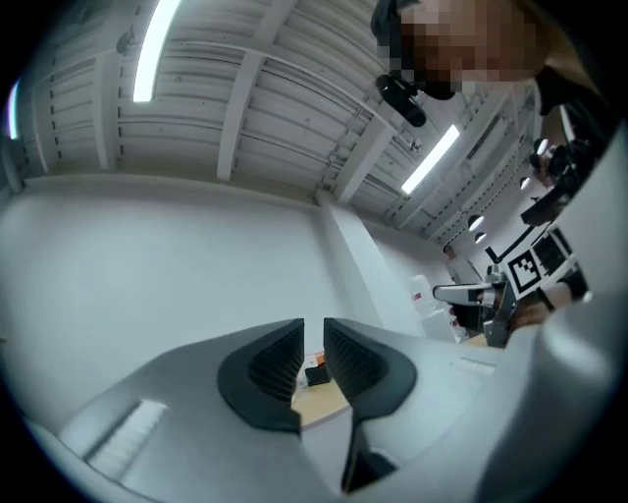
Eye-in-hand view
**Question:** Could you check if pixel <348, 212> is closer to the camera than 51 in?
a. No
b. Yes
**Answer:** a.

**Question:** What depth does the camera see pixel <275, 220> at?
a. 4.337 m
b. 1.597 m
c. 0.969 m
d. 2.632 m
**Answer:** b.

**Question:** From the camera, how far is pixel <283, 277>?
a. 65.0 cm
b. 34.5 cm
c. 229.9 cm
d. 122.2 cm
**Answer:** d.

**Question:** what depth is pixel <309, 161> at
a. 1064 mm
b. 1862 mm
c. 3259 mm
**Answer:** b.

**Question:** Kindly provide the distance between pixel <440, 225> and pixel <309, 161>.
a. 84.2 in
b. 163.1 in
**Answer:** b.

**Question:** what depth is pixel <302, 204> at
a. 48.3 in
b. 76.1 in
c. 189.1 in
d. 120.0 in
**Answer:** b.

